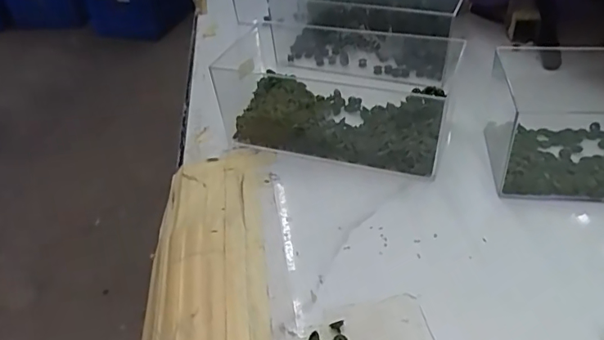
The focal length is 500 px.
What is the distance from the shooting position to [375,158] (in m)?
0.367

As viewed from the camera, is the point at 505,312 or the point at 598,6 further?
the point at 598,6

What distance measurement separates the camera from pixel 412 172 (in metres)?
0.366

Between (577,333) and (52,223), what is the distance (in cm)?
144.9

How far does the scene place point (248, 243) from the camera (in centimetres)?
32.7

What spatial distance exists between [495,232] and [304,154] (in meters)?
0.151

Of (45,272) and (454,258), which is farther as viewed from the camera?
(45,272)

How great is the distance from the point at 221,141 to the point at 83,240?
1162 mm

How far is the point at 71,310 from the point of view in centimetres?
142.7

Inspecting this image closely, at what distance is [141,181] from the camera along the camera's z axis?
1.418m

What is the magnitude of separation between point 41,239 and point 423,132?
1.361m

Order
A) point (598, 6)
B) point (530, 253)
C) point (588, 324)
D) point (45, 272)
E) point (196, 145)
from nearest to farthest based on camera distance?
point (588, 324), point (530, 253), point (196, 145), point (598, 6), point (45, 272)

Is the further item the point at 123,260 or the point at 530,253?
the point at 123,260

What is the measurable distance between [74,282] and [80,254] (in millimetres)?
80

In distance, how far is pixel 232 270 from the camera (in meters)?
0.304

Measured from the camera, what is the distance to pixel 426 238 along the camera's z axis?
0.324m

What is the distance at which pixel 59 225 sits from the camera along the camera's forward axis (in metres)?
1.427

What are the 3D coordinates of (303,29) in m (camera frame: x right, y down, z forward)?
(0.001, -0.151, 0.537)

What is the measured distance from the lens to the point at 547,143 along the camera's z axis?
1.252ft

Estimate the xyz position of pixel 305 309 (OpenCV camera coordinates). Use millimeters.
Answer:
(2, 80, 288)

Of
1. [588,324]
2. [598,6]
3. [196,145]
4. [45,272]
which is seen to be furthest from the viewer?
[45,272]

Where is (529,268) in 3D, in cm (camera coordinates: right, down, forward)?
(13.4, 5.8, 29.4)
